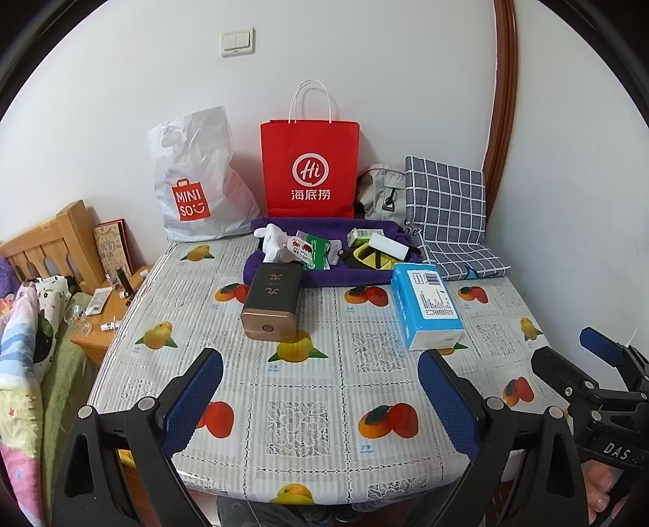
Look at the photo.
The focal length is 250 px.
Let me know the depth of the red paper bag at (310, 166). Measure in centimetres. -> 54.5 cm
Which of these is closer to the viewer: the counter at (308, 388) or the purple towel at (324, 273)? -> The counter
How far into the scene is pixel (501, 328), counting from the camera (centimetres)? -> 40.5 cm
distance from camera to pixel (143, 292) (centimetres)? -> 44.4 cm
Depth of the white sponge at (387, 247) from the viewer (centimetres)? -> 48.8 cm
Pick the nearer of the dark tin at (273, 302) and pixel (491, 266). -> The dark tin at (273, 302)
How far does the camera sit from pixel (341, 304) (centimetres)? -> 44.8 cm
